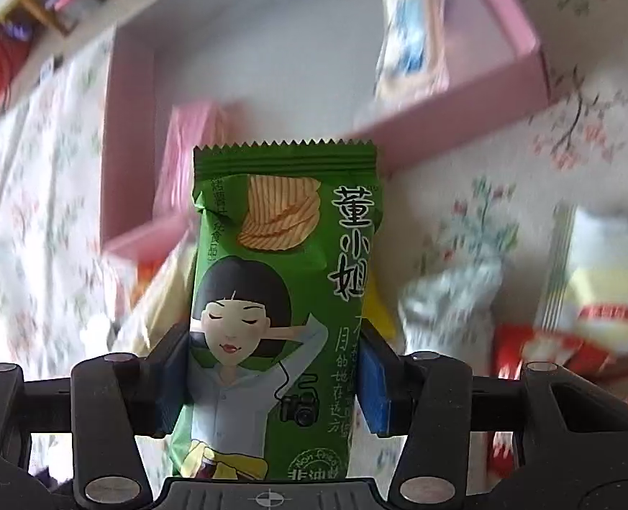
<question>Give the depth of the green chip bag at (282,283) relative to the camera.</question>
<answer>approx. 4.3 inches</answer>
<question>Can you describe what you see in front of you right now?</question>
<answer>My gripper is around a green snack packet printed with a dark-haired woman, a camera and some ridged chips. Behind it is an open pink box with a few items inside, standing on a floral tablecloth. More packets, including red and pale ones, lie around on the cloth.</answer>
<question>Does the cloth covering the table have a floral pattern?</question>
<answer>Yes, it does.</answer>
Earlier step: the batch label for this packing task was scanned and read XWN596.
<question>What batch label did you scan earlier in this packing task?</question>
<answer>XWN596</answer>
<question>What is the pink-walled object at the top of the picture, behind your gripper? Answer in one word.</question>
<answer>Box</answer>
